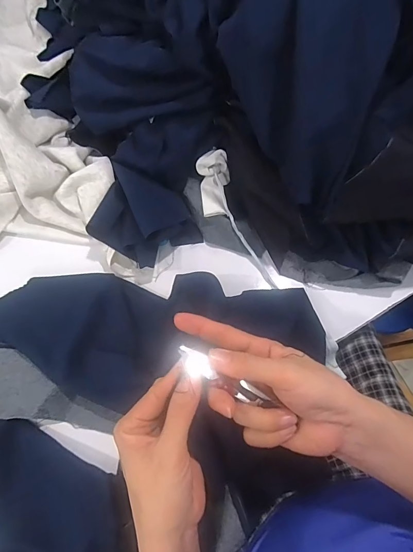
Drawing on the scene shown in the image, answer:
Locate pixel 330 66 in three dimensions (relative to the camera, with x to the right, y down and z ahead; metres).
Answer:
(0.116, -0.194, 0.316)

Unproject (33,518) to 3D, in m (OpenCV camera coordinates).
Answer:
(-0.179, 0.251, 0.352)

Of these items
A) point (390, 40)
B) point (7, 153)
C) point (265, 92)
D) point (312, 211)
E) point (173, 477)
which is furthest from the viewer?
point (7, 153)

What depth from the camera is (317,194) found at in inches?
15.67

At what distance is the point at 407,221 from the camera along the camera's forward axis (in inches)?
15.51

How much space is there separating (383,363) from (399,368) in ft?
2.552

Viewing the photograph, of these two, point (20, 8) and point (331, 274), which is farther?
point (20, 8)

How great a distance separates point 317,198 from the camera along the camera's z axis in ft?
1.320

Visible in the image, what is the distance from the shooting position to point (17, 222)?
51.1 centimetres

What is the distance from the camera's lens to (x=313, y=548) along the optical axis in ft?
0.993

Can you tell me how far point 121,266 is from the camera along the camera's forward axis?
48.7 centimetres

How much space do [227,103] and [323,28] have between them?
138 millimetres

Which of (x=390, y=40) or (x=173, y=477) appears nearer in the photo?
(x=173, y=477)

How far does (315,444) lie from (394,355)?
76.1 centimetres

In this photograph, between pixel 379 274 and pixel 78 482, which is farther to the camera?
pixel 379 274

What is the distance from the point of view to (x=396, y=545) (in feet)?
0.973

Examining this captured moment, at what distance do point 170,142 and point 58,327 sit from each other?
0.946ft

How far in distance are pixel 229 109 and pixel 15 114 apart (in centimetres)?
32.3

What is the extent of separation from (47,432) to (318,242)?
0.418 m

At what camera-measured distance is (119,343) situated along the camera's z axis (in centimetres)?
43.4

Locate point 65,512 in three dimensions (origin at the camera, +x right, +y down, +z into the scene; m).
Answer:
(-0.148, 0.247, 0.356)

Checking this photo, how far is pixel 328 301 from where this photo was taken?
0.470 m

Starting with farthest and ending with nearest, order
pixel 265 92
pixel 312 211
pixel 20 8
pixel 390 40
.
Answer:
1. pixel 20 8
2. pixel 312 211
3. pixel 265 92
4. pixel 390 40
